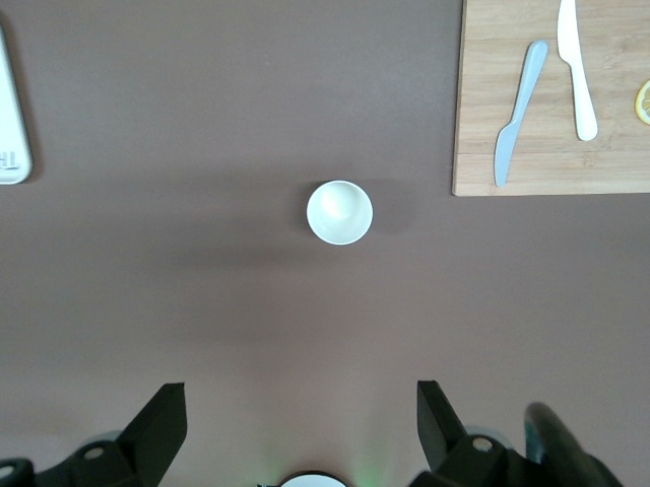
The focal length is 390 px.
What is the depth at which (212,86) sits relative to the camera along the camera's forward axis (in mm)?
498

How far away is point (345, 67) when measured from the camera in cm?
48.6

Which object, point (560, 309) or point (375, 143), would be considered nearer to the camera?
point (375, 143)

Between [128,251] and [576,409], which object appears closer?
[128,251]

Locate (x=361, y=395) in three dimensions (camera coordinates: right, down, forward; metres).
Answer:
(0.053, 0.238, 0.620)

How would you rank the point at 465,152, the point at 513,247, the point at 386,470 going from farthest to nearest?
1. the point at 386,470
2. the point at 513,247
3. the point at 465,152

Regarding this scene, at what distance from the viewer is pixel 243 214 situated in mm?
545

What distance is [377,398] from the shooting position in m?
0.621

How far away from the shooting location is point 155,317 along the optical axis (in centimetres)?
59.4

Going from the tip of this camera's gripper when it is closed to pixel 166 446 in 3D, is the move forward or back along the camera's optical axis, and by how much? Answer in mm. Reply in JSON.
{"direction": "back", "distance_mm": 32}

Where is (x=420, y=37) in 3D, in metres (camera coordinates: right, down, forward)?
(0.114, -0.253, 0.473)

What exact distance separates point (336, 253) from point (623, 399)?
0.507 metres

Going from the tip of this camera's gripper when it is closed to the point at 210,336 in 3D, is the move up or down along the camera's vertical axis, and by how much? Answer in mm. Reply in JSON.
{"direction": "down", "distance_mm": 80}

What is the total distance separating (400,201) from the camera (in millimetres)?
532

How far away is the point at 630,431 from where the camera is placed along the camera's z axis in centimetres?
62.4

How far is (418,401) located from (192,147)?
471mm

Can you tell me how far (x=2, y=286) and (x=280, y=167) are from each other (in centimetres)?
46.4

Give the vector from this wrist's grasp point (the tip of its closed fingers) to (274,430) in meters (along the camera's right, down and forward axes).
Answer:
(-0.076, 0.247, 0.482)

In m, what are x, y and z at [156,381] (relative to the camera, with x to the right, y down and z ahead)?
(-0.273, 0.220, 0.626)

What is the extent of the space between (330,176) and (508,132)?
0.749ft

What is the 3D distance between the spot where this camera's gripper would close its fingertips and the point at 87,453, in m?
0.081

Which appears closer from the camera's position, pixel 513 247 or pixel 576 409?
pixel 513 247

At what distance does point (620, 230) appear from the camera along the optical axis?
0.531 metres

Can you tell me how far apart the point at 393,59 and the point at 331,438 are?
0.579 m

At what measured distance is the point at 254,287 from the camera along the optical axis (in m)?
0.574

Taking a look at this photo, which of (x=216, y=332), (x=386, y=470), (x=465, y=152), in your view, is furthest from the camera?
(x=386, y=470)

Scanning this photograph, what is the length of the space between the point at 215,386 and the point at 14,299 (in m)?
0.332
